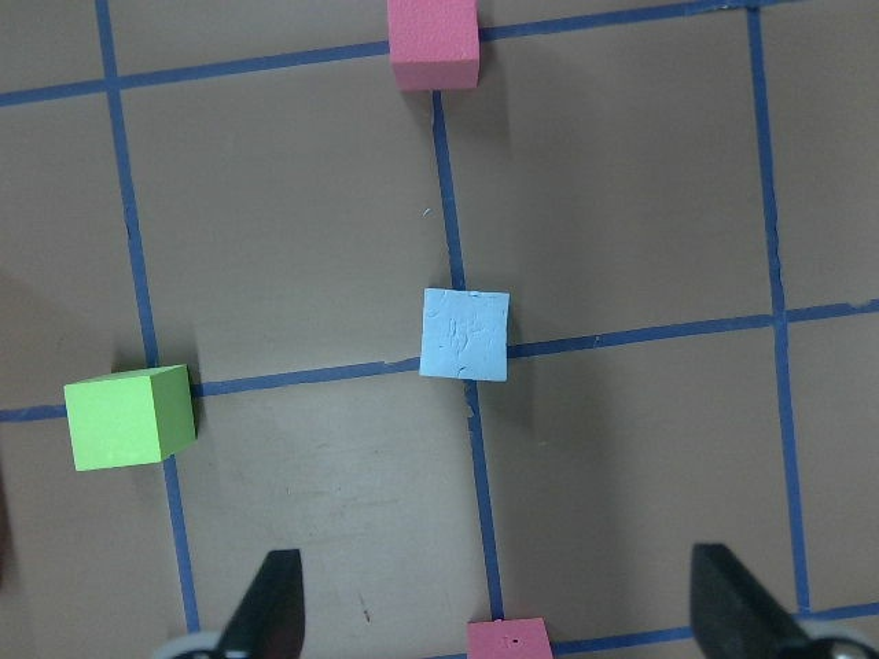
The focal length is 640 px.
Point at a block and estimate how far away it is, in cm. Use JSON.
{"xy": [129, 418], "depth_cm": 43.3}
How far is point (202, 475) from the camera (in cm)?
49.8
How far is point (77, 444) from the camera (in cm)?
43.2
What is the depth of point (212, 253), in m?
0.49
